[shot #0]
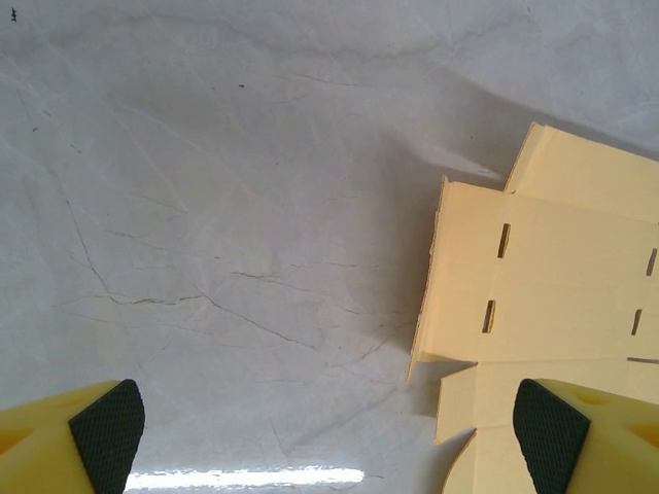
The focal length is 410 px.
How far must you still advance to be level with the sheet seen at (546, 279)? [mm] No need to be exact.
149 millimetres
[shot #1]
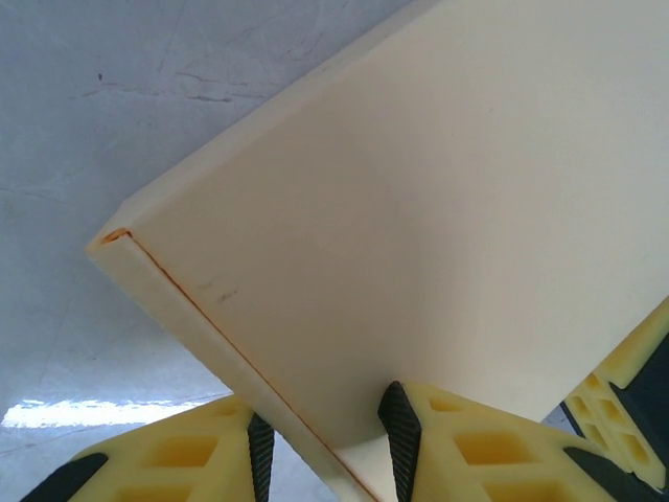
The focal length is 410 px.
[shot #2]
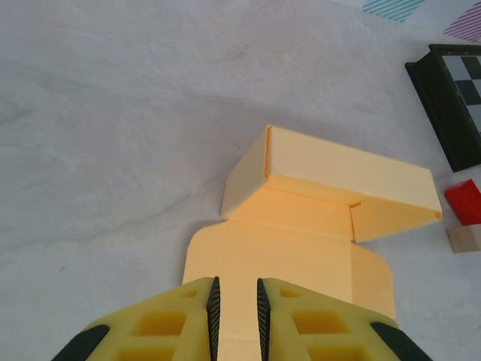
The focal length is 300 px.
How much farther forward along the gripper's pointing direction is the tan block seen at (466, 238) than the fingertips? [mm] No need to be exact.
213 millimetres
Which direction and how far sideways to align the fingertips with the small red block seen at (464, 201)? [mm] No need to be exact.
Right by 288 millimetres
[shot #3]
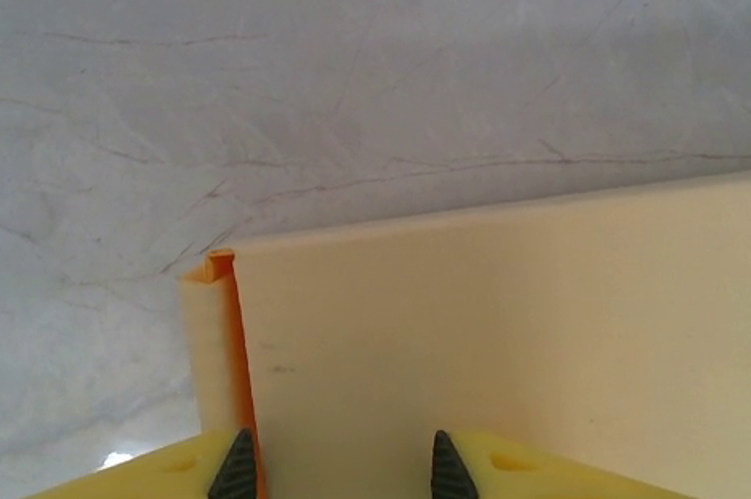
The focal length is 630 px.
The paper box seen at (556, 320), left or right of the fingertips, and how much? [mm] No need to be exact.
Right by 33 millimetres
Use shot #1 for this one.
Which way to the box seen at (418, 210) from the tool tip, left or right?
Right
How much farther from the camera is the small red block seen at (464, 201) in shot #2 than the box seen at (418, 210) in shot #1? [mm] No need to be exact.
286 millimetres
